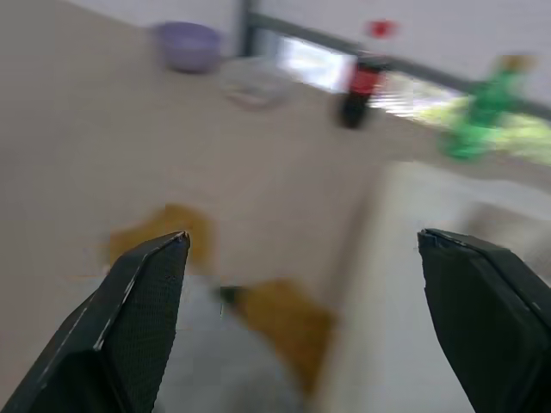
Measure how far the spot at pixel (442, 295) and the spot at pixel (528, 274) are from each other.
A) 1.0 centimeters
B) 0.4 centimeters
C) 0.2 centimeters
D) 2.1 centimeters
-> D)
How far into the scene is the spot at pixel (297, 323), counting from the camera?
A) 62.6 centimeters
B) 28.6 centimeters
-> B)
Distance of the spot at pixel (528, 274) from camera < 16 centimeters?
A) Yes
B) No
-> A)
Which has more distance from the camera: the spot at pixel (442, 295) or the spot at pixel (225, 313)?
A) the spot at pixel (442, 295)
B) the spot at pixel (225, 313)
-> B)
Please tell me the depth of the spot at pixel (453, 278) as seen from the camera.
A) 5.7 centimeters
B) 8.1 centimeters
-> B)
